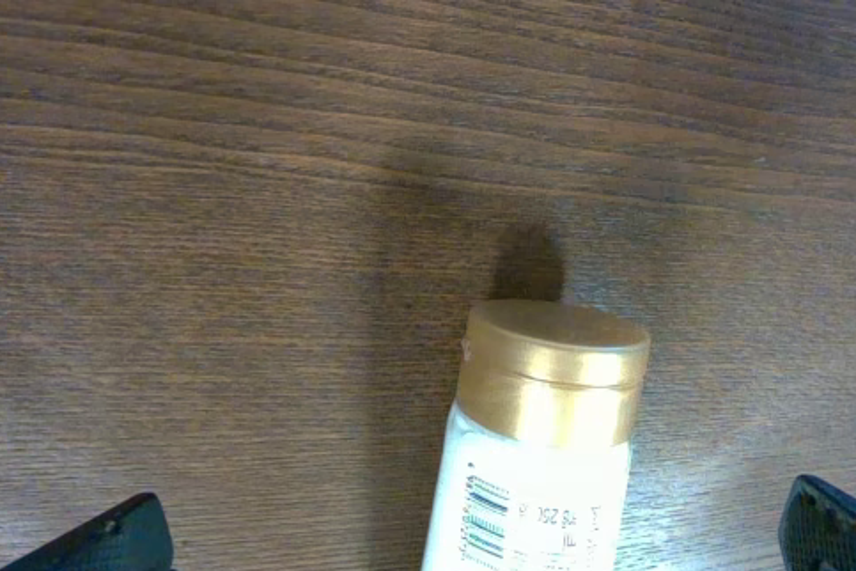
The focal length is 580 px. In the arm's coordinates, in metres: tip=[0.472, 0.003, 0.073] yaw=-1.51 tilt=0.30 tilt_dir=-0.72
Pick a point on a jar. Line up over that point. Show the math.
Jar: at (521, 547)
Going straight down, the gripper lands at: (401, 368)
Error right in the image ≈ 0.025 m
Error up in the image ≈ -0.034 m
Image right, in the arm's axes = (cos(yaw), sin(yaw)) = (cos(-1.51), sin(-1.51)) = (0.061, -0.998)
Image up, in the arm's axes = (-sin(yaw), cos(yaw)) = (0.998, 0.061)
Move = error right × image right + error up × image up = 0.025 × (0.061, -0.998) + (-0.034) × (0.998, 0.061) = (-0.032, -0.027) m
New position = tip + move = (0.472, 0.003) + (-0.032, -0.027) = (0.440, -0.024) m
Length of the move = √((-0.032)² + (-0.027)²) = 0.042 m
Already lined up (within 0.02 m)? 0.042 ≥ 0.02, so no
